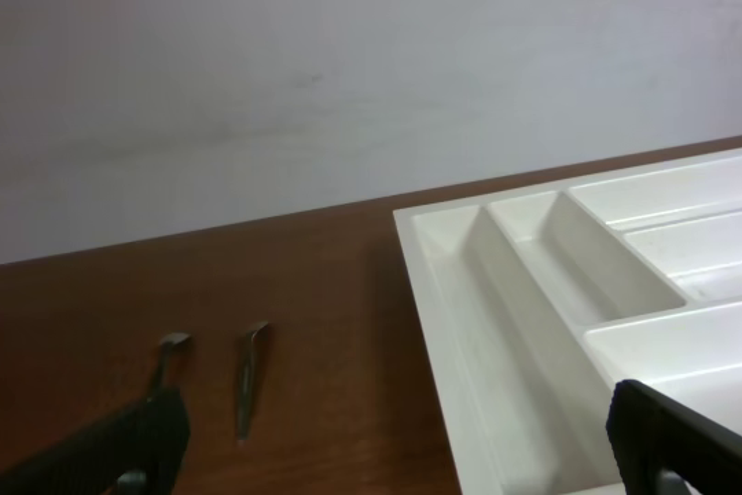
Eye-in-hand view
Prompt: Quick one: lateral offset from the jaws to the white cutlery tray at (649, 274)?
Response: right: 178 mm

Prompt: Teleop check — nudging the hand 80 mm forward, would it still be short of the white cutlery tray?
Response: yes

